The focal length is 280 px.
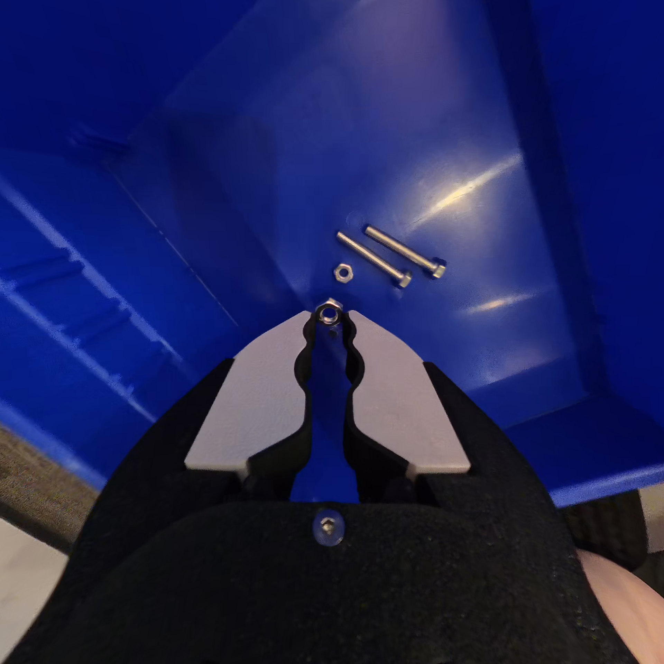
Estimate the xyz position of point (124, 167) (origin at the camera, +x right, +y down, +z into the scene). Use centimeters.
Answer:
(-10.1, -8.0, 13.6)

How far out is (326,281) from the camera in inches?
6.20

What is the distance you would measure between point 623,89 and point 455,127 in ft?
0.173

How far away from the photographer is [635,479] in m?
0.146

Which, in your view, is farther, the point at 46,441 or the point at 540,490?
the point at 46,441

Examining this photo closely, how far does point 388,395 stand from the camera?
8.2 cm

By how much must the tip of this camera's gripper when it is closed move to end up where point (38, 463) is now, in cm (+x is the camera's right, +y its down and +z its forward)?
(-150.9, 68.8, 129.1)

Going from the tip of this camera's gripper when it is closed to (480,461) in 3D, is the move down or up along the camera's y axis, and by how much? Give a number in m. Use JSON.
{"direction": "down", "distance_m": 0.038}

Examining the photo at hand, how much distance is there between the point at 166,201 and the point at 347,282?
10.2cm

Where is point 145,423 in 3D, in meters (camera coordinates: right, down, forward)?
(-0.071, 0.035, 0.105)

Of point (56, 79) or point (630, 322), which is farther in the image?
point (630, 322)

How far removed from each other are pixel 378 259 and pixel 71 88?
130mm

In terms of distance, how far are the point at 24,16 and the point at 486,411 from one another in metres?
0.260

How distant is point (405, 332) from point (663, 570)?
41.6cm

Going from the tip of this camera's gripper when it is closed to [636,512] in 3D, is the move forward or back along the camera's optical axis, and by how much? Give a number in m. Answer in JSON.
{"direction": "forward", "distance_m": 0.065}

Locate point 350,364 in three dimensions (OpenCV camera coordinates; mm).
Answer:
(7, 12, 105)

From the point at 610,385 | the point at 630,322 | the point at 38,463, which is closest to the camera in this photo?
the point at 630,322

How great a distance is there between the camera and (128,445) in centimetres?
9.8

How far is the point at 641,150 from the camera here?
0.312ft

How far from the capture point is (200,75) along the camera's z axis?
118 mm

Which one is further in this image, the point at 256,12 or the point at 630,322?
the point at 630,322

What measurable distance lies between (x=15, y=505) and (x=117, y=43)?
2.574m

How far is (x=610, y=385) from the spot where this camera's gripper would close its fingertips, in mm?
183

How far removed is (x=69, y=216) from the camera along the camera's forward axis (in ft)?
0.362

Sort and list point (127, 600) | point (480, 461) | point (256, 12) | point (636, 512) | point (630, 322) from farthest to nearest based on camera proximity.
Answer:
point (636, 512) > point (630, 322) > point (256, 12) > point (480, 461) > point (127, 600)

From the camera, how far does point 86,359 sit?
0.097 metres

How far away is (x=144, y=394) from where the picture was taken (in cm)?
10.9
